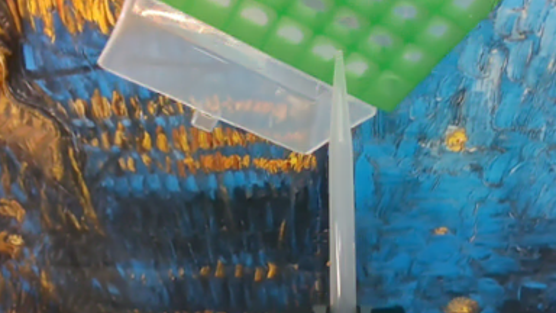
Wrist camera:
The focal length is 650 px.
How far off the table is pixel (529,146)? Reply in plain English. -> It's 0 mm up.
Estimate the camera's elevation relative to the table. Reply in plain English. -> The camera is at 346 mm.
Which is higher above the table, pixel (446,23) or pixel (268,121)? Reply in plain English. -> Pixel (446,23) is higher.
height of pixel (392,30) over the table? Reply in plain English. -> Its height is 133 mm.
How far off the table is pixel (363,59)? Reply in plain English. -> It's 133 mm up.
